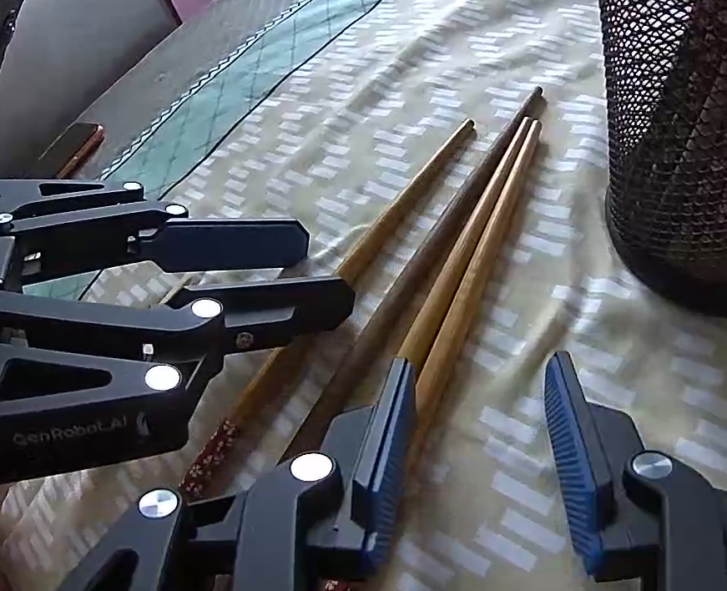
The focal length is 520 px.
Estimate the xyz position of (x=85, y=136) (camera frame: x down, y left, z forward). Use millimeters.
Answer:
(-114, 224, 346)

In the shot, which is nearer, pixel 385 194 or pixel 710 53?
pixel 710 53

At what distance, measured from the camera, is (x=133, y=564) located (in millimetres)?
63

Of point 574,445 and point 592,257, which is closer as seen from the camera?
point 574,445

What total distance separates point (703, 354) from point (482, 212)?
0.082m

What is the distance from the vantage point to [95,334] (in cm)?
10.6

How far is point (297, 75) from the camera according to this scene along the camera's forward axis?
0.903ft

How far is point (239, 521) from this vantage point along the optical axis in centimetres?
7.3

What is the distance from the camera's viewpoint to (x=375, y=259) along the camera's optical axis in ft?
0.563

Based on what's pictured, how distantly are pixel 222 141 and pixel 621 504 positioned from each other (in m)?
0.253

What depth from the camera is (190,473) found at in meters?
0.148

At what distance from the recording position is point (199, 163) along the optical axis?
0.260m

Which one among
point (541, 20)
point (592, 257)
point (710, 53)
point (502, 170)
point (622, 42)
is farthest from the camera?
point (541, 20)

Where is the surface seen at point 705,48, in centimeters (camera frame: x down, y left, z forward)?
(-4.2, -5.6, 6.5)

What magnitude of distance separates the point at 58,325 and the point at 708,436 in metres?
0.152

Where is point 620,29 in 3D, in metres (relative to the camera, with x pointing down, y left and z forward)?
(-0.053, -0.050, 0.083)

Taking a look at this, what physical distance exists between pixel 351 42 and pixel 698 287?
9.62 inches

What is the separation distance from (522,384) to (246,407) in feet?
0.272

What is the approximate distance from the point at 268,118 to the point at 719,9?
23.1cm

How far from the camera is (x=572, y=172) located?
0.159 metres

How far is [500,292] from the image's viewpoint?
0.476 feet

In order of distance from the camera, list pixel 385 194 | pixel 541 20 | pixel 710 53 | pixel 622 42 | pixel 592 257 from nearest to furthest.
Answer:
pixel 710 53
pixel 622 42
pixel 592 257
pixel 385 194
pixel 541 20

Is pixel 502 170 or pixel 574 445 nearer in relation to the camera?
pixel 574 445
